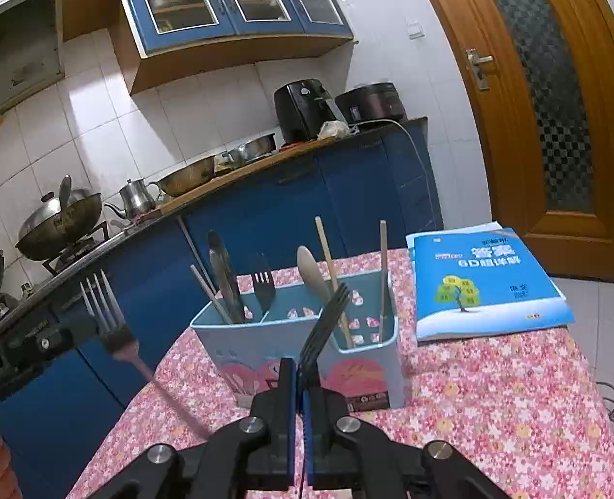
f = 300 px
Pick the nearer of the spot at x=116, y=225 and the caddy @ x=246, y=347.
The caddy @ x=246, y=347.
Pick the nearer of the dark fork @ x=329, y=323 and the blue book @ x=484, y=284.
The dark fork.
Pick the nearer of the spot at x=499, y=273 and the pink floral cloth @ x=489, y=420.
The pink floral cloth @ x=489, y=420.
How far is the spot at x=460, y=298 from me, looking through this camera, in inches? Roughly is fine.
13in.
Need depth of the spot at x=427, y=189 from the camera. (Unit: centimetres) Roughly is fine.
138cm.
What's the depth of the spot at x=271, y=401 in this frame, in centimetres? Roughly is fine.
9cm.
